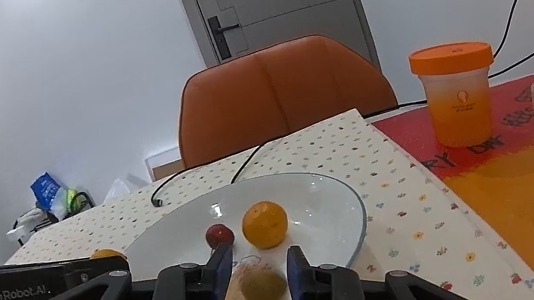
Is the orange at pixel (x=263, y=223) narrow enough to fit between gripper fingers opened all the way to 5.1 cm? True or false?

True

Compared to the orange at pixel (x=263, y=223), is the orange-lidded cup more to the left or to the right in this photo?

Right

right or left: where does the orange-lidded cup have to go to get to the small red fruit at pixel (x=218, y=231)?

Left

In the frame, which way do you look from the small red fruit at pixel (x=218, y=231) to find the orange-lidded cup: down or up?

Up

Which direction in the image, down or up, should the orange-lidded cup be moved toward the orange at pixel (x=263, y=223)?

Down

